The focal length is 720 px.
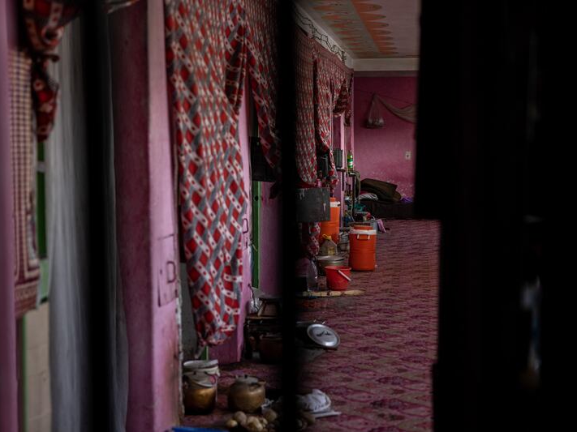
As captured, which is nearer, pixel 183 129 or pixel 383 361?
pixel 183 129

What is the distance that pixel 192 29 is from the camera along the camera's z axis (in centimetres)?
354

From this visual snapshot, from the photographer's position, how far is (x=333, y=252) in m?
8.10

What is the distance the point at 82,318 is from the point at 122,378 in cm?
56

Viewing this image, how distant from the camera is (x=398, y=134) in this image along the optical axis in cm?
1439

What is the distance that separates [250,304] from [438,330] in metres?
4.01

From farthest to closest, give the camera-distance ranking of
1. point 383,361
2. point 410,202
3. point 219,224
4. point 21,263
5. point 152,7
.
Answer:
point 410,202
point 383,361
point 219,224
point 152,7
point 21,263

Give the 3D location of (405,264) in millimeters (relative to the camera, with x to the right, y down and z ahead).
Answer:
(1393, 580, 8645)

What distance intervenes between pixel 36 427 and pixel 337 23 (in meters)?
7.72

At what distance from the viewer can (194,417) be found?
3.80 m

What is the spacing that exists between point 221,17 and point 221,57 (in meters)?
0.22

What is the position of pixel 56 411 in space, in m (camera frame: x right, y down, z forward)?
(-0.84, 0.71, 2.60)

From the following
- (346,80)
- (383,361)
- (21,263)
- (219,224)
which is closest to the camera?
(21,263)

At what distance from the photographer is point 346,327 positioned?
18.7 feet

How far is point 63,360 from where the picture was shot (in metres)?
2.62

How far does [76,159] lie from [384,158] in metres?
12.2

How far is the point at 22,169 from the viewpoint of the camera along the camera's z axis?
7.53ft

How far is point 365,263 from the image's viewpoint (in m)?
8.27

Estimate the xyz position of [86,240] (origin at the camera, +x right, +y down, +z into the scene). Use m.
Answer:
(-0.78, 0.09, 2.78)

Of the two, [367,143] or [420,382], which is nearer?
[420,382]

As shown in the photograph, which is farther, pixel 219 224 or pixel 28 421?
pixel 219 224

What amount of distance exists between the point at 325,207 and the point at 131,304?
4.03 metres

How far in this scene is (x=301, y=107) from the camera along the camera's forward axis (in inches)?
291
